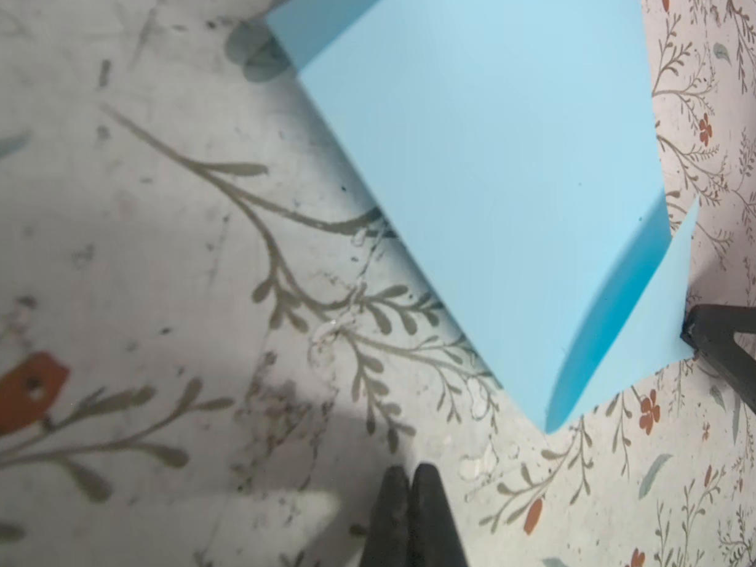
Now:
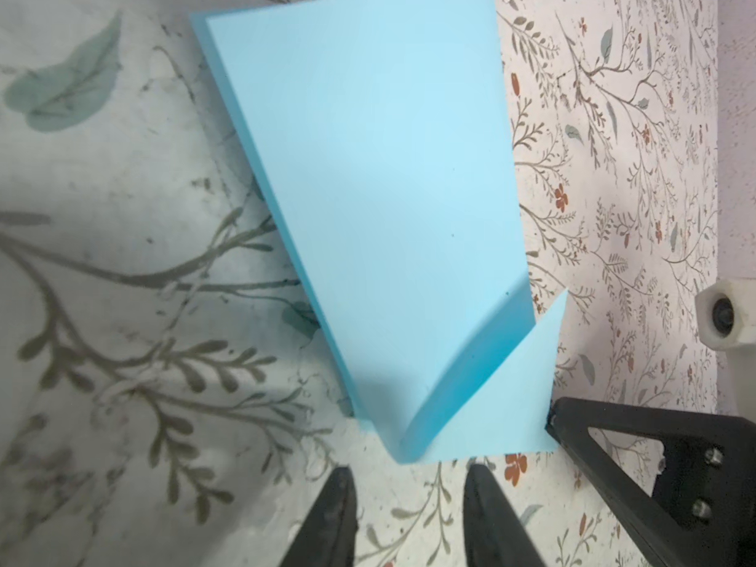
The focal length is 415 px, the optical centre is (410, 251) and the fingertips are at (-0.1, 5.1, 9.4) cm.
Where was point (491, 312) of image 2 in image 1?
[626, 246]
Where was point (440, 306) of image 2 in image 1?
[576, 242]
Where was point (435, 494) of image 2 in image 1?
[578, 438]
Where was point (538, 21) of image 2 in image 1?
out of view
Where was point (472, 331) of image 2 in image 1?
[608, 271]
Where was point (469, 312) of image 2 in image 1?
[604, 249]
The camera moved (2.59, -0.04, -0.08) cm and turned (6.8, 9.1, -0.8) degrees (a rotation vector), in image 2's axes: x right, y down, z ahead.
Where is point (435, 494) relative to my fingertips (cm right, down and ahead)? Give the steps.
Same point in image 1: (578, 438)
Lens distortion: small
With the camera's turn undone = (578, 438) rotated by (-6.8, -9.1, 0.8) degrees = (510, 491)
Shift in x = 510 - 435 = 75 px
Pixels from centre = 510 - 410 = 100 px
Depth = (focal length * move right - pixels from centre * move ahead) / shift = (415 * 2.59 - 100 * (-0.08)) / 75 = (1074.85 - (-8)) / 75 = 1082.85 / 75 = 14.4 cm
Right of the camera ≈ 0.9 cm
Down from the camera ≈ 7.9 cm
Offset = (right, down, depth) - fingertips = (0.9, 7.9, 14.4) - (-0.1, 5.1, 9.4) = (1.0, 2.8, 5.0) cm
Would the fingertips close on that exact spot? no
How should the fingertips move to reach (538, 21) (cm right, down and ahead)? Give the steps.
Same point in image 1: out of view, so can't triangulate
Depth ≈ 20.5 cm
Right of the camera ≈ 6.4 cm
Down from the camera ≈ -10.7 cm
Offset = (right, down, depth) - fingertips = (6.4, -10.7, 20.5) - (-0.1, 5.1, 9.4) = (6.5, -15.8, 11.1) cm
Would the fingertips close on that exact spot? no
